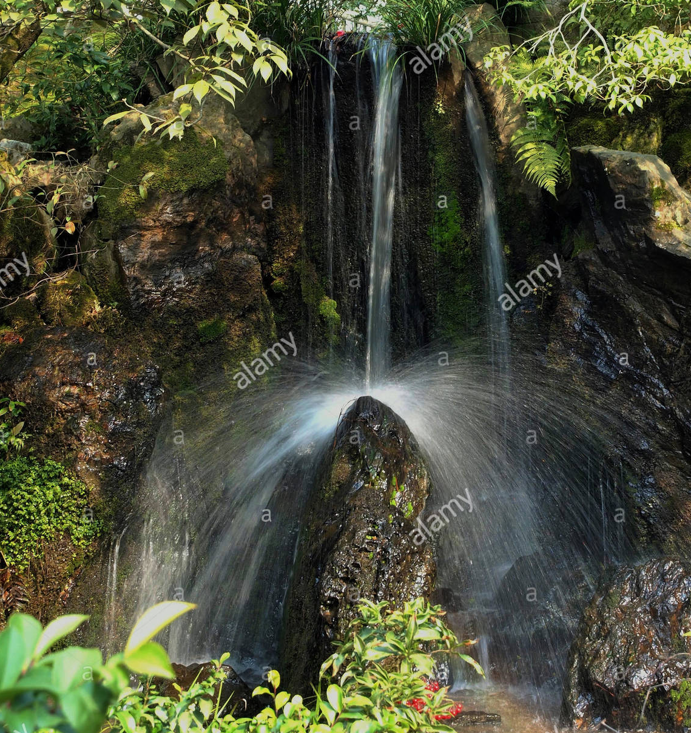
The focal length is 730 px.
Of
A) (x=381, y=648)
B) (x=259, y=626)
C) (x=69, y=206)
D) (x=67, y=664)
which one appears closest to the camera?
(x=67, y=664)

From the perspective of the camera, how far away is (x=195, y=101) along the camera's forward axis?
26.5ft

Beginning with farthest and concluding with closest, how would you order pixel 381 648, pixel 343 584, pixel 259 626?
pixel 259 626
pixel 343 584
pixel 381 648

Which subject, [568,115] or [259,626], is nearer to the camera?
[259,626]

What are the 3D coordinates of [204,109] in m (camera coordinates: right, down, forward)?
(-1.52, -2.78, 8.01)

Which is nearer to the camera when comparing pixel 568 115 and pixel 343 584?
pixel 343 584

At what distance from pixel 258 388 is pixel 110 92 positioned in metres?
3.87

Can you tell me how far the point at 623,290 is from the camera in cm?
664

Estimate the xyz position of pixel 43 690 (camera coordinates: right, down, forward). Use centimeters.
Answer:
(-52, 56, 125)

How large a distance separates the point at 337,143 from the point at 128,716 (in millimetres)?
7362

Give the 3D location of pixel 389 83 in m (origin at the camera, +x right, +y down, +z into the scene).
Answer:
(0.49, -3.20, 8.38)

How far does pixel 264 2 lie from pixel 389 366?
4177 mm

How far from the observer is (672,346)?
6.22 metres

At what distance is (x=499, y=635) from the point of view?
5.80m

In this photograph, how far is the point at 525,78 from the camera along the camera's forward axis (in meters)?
7.07

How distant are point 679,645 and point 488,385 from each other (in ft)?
10.6

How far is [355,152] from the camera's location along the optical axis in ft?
28.0

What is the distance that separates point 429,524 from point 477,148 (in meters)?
4.36

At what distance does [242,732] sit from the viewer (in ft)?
7.21

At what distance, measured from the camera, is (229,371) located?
7821mm

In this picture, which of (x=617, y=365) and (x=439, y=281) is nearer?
(x=617, y=365)

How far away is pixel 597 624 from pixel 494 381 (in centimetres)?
296

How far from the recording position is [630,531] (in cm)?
616
